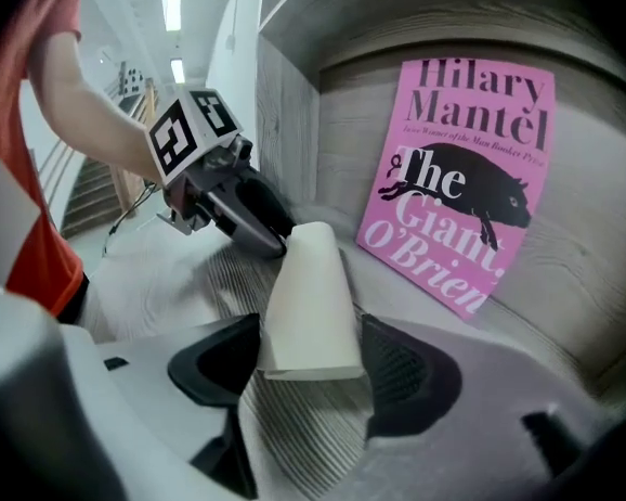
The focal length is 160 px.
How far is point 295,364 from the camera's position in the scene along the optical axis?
7.8 cm

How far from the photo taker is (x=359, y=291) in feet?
0.545

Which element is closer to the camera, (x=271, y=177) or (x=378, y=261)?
(x=378, y=261)

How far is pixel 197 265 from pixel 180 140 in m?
0.142

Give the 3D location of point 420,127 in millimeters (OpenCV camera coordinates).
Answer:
(114, -125, 125)

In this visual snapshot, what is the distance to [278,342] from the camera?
0.090 meters

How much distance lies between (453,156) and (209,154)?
0.231 meters

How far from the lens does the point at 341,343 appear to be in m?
0.089

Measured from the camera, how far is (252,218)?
160 millimetres

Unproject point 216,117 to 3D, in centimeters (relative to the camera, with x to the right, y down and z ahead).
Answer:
(-9.3, -12.6, 11.3)

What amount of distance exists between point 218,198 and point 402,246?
19.9 centimetres

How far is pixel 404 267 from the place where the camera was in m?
0.175

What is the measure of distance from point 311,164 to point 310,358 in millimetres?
349

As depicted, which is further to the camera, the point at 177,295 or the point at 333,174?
the point at 333,174

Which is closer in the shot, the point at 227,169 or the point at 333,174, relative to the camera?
the point at 227,169

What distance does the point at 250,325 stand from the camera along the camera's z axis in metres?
0.081

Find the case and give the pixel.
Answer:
(309,288)

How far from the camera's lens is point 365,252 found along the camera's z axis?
0.219m
